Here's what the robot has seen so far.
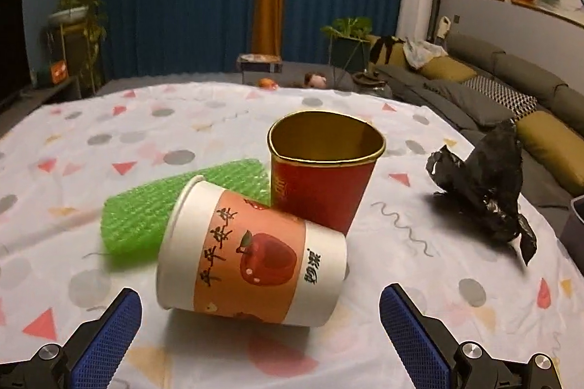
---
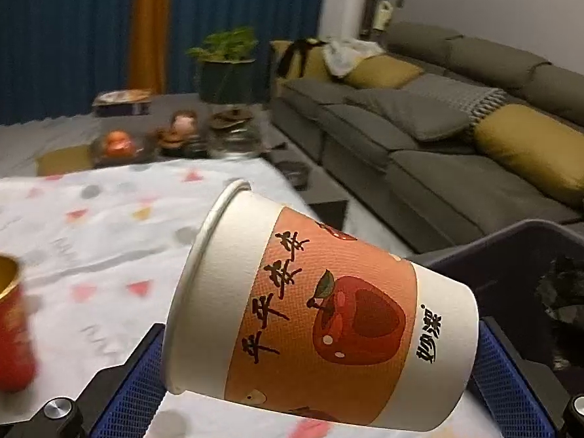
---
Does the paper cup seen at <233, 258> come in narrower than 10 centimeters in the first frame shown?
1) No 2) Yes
2)
